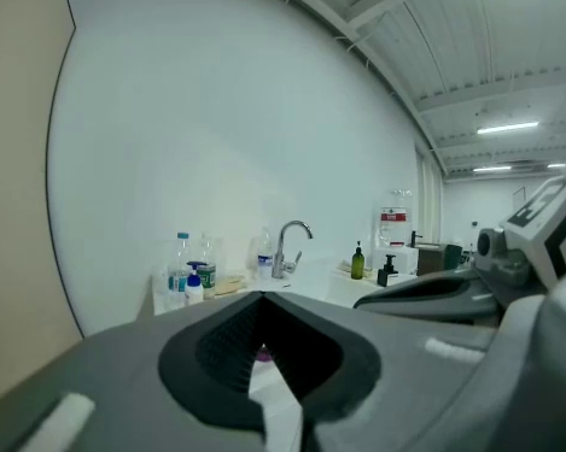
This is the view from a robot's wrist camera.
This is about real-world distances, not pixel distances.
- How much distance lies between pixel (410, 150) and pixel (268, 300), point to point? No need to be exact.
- 128 inches
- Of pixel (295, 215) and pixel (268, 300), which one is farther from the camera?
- pixel (295, 215)
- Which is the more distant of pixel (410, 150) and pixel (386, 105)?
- pixel (410, 150)
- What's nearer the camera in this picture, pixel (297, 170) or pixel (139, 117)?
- pixel (139, 117)
